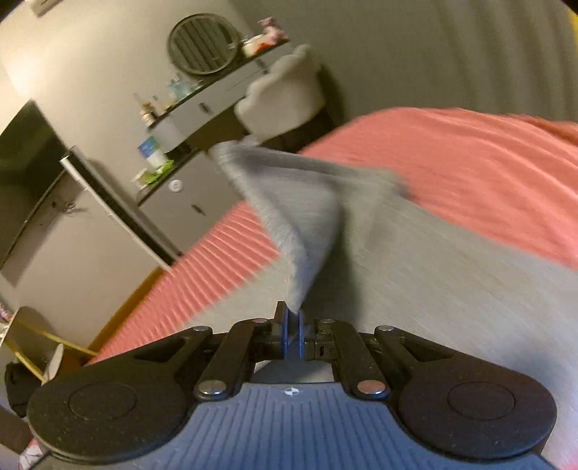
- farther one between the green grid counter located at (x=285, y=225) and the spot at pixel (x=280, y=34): Not visible.
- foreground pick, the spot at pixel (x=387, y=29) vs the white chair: The spot at pixel (x=387, y=29).
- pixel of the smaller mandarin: Not in the image.
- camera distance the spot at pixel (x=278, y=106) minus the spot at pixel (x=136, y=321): 62.7 cm.
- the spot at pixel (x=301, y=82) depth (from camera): 98.8 cm.
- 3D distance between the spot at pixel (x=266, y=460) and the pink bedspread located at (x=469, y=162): 30.5 cm.
